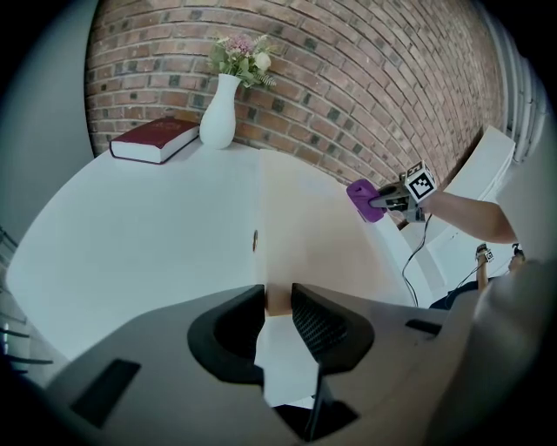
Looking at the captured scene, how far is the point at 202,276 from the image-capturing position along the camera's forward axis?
0.468 feet

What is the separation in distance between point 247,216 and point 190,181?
140 millimetres

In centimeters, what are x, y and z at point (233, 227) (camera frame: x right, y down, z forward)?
(-7.5, 1.1, 20.8)

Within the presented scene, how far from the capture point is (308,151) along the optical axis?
500 millimetres

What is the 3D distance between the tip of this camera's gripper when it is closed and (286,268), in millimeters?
23

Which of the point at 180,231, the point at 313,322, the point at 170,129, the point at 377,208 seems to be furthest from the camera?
the point at 377,208

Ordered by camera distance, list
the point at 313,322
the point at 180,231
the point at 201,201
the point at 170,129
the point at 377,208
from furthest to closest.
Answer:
the point at 377,208 → the point at 170,129 → the point at 201,201 → the point at 180,231 → the point at 313,322

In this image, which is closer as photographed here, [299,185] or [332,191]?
[299,185]

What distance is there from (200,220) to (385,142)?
78.1 cm

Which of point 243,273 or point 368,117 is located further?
point 368,117

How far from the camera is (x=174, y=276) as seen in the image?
12.6cm

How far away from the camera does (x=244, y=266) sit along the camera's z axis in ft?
0.576

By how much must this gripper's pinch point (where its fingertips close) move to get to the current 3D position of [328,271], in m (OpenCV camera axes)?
(0.050, 0.007, 0.037)

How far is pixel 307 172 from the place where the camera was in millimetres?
298

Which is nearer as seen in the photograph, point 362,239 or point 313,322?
point 313,322

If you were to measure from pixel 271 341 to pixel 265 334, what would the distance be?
1.1 centimetres

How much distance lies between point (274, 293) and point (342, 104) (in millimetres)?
602

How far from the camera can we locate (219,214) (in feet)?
0.694

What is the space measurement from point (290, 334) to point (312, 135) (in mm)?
583

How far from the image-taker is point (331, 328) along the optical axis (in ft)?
0.201

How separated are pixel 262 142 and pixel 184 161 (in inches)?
11.86

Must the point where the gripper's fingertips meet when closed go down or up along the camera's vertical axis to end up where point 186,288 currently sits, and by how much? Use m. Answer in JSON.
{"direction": "down", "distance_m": 0.026}

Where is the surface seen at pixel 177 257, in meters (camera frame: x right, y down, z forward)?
(-0.130, 0.047, 0.141)

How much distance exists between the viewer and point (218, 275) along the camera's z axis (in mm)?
152

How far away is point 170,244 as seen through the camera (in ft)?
0.477

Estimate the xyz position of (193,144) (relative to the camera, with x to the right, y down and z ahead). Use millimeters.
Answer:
(-258, -230, 322)

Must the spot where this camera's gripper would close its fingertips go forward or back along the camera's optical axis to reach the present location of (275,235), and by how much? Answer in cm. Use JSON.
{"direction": "forward", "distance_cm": 3.8}
